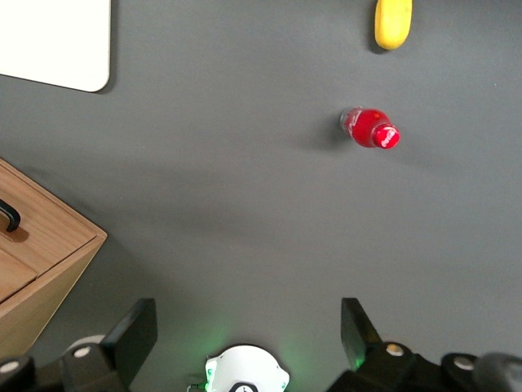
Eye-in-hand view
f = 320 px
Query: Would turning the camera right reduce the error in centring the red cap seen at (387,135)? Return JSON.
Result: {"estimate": "yes"}
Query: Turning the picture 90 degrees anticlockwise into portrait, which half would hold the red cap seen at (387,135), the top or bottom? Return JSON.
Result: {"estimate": "top"}
